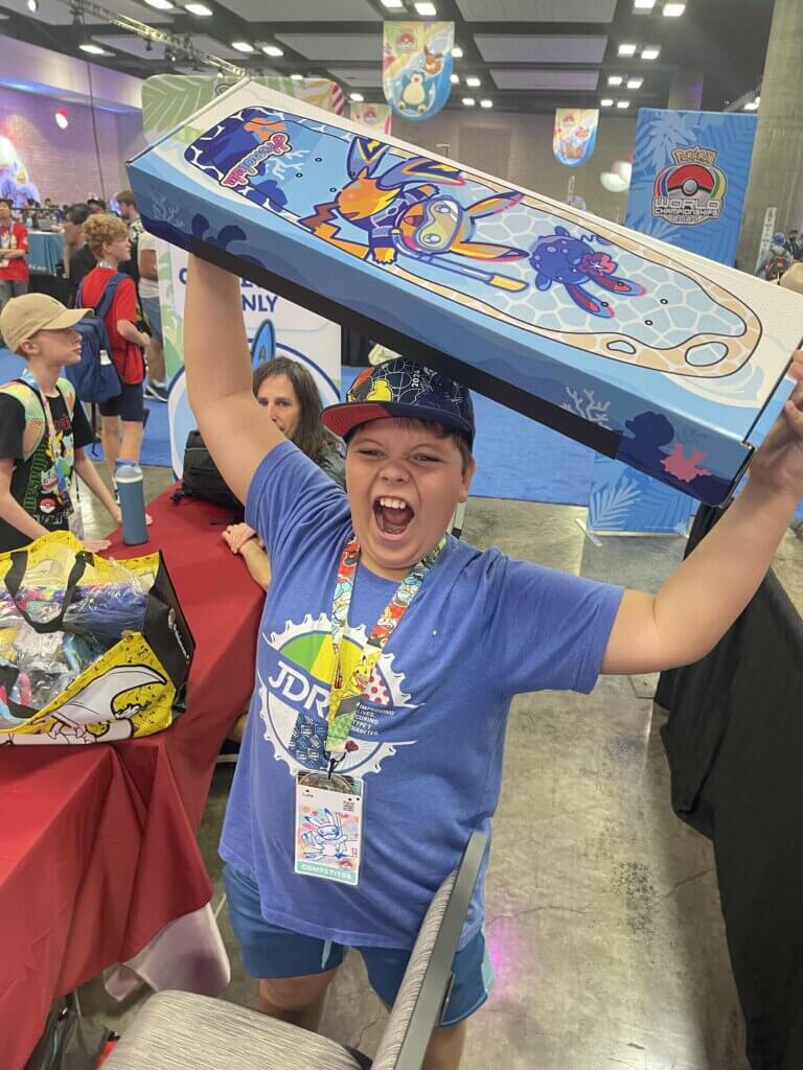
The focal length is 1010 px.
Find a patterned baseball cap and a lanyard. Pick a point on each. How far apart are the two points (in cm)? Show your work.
Patterned baseball cap: pixel (403, 399), depth: about 133.9 cm
Lanyard: pixel (374, 642), depth: about 139.4 cm
Offset in the image plane: about 33.0 cm
Depth offset = 139.4 - 133.9 = 5.5 cm
Distance = sqrt(offset in the image plane^2 + depth offset^2) = sqrt(33.0^2 + 5.5^2) = 33.5 cm
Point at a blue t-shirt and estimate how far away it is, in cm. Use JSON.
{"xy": [400, 712], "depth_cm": 138.2}
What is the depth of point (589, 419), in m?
1.198
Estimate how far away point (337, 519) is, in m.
1.535
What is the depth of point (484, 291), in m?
1.235
